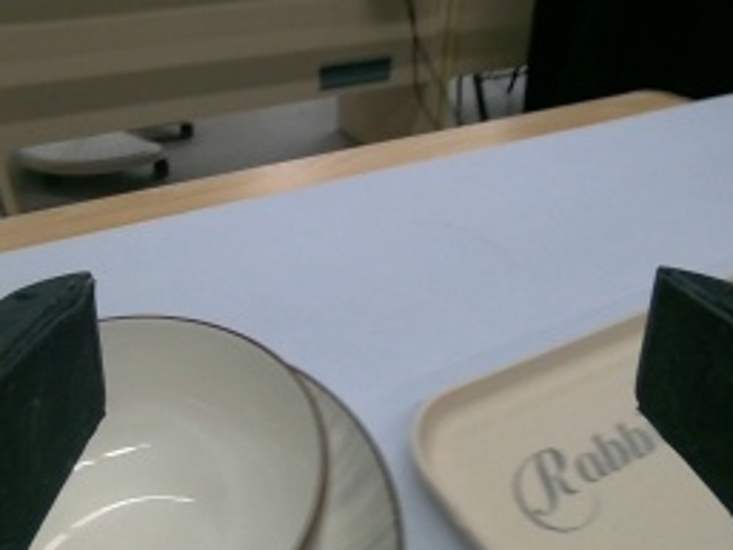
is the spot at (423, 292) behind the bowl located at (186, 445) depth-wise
Yes
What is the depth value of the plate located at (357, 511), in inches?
8 inches
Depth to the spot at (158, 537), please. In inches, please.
8 inches
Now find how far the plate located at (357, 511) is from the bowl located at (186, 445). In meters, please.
0.07 meters
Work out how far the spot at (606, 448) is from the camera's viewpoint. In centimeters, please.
25 centimeters
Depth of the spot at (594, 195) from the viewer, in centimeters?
46 centimeters
